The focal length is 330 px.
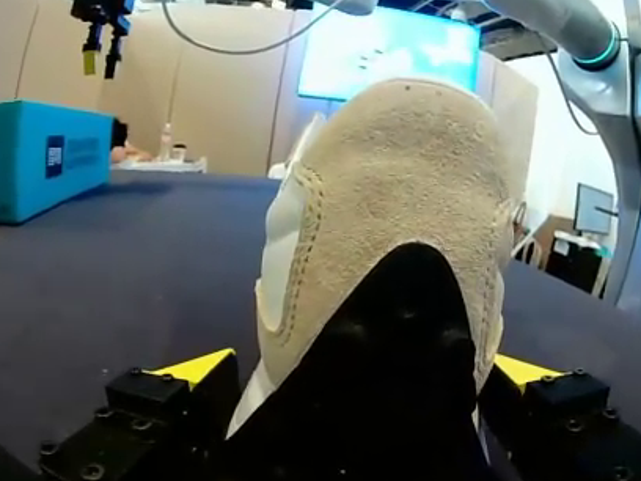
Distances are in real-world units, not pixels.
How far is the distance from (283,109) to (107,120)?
177.3cm

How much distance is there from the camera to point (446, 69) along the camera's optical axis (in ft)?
5.574

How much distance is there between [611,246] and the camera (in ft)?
6.424

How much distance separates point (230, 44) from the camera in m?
1.996

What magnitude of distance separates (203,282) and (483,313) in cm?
20.8

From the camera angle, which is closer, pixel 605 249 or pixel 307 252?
pixel 307 252

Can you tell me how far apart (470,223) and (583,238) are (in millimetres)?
2822

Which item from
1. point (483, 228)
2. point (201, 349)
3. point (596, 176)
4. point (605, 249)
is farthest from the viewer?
point (596, 176)

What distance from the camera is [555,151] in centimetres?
238.8

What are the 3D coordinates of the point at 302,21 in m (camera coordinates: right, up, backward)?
(-0.168, 1.511, -1.945)

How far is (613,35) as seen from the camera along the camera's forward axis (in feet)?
1.071

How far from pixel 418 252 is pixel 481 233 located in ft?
0.052

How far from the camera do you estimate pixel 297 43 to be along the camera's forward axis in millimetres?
2022

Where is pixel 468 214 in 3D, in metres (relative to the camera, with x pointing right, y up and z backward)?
(0.032, 0.005, -0.066)

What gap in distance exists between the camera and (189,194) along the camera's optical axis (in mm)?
573

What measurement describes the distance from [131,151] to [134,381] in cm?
198.1

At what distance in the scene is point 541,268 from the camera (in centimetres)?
225.4

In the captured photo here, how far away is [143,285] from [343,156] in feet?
0.654

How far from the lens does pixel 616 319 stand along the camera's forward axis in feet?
0.717

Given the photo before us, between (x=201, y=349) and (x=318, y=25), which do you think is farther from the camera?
(x=318, y=25)

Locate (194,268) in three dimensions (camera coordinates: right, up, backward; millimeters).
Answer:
(-104, -23, -258)

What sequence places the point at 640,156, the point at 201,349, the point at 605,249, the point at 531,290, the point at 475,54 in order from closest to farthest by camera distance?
1. the point at 201,349
2. the point at 531,290
3. the point at 640,156
4. the point at 475,54
5. the point at 605,249

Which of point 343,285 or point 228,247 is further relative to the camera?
point 228,247
